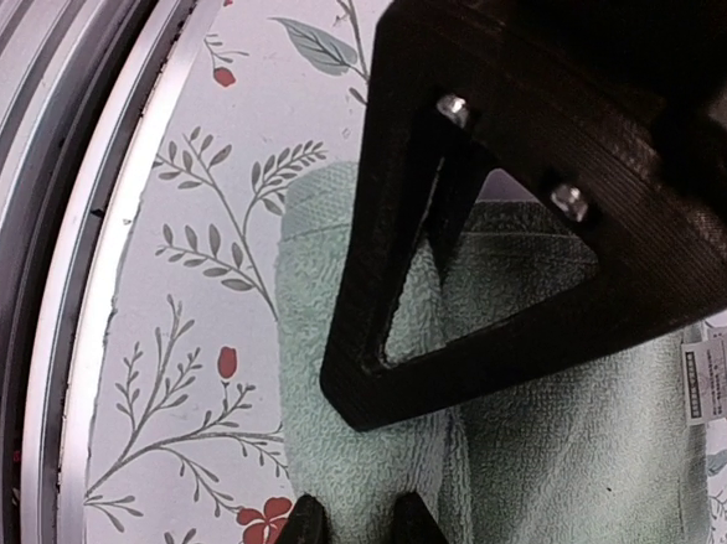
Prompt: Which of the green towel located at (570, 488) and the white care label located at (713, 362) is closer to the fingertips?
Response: The green towel

